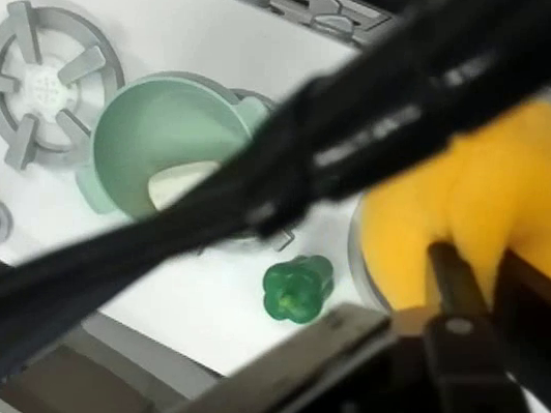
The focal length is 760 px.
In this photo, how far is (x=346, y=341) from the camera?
11.9 centimetres

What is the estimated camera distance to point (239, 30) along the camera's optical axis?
572mm

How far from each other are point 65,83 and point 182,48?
10.0 cm

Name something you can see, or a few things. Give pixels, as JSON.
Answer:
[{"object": "orange sponge", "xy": [546, 186]}]

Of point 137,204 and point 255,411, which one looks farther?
point 137,204

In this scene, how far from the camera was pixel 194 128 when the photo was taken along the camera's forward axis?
54.5cm

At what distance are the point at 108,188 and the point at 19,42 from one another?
0.161 metres

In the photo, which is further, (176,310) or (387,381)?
(176,310)

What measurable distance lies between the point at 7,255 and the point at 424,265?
2.002 feet

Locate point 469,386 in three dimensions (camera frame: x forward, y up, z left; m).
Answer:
(0.100, -0.024, -0.026)

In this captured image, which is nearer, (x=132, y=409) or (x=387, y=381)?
(x=387, y=381)

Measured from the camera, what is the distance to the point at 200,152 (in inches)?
21.89

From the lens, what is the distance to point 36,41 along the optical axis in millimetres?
626

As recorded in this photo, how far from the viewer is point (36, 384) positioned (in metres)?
1.699

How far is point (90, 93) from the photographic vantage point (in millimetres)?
621

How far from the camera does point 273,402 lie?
0.106m

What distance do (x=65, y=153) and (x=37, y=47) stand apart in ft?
0.286

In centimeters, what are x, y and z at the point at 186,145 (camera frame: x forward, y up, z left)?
(55.8, 4.4, 6.3)
